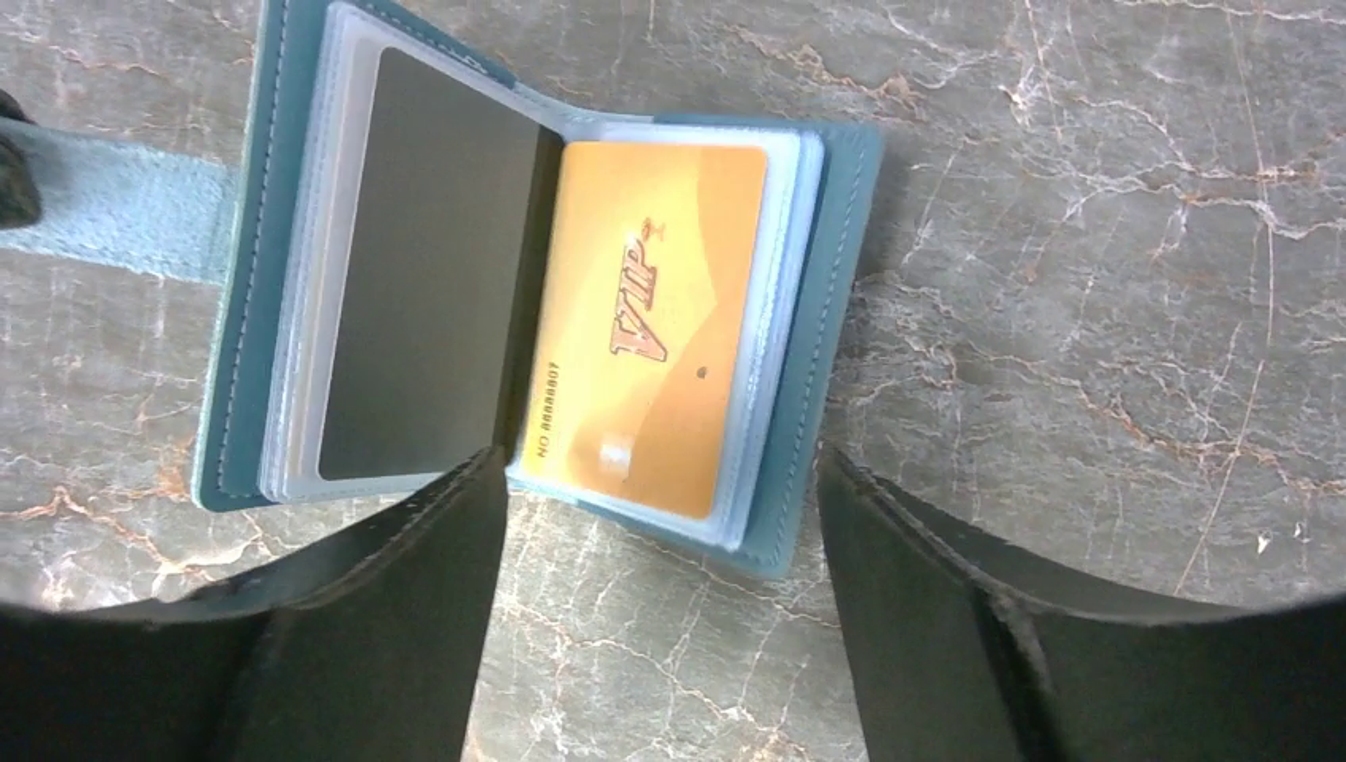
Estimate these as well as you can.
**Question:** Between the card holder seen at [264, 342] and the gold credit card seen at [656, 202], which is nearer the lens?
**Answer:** That's the card holder.

